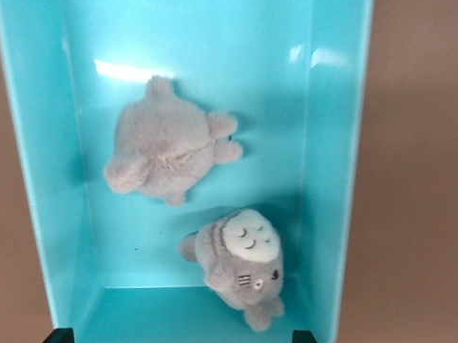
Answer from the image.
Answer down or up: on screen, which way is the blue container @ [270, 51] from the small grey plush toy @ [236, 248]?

Up

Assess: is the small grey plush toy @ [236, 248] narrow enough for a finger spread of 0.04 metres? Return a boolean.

False

